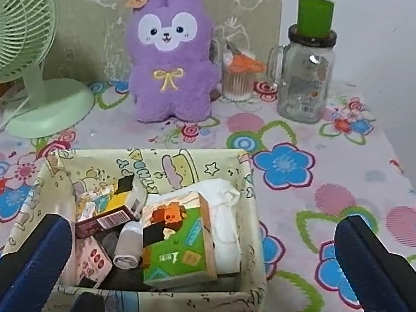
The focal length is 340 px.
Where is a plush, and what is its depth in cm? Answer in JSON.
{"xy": [169, 61], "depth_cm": 49.2}
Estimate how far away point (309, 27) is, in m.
0.445
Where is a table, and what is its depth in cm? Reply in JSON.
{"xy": [347, 165], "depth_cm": 43.6}
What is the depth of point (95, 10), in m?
0.570
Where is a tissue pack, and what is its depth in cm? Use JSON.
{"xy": [180, 245], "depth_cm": 24.7}
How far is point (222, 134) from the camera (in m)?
0.500
